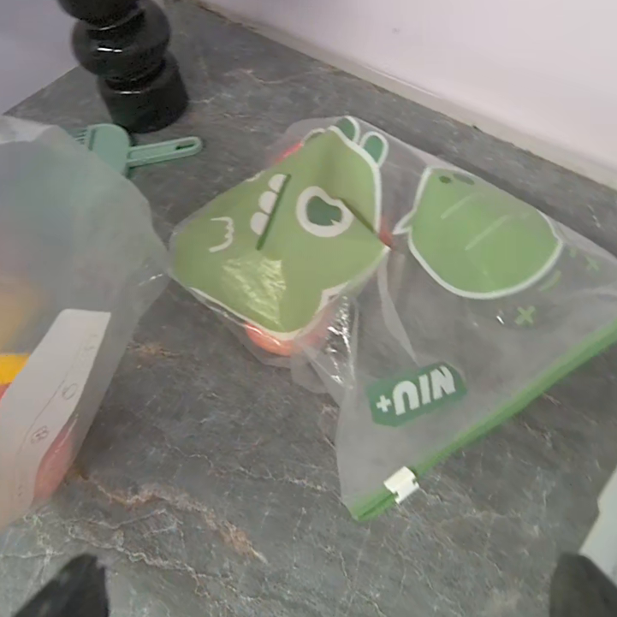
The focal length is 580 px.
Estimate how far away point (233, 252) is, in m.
0.411
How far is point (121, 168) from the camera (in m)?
0.606
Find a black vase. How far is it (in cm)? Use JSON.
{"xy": [120, 33], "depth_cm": 57.5}
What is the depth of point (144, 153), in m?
0.622
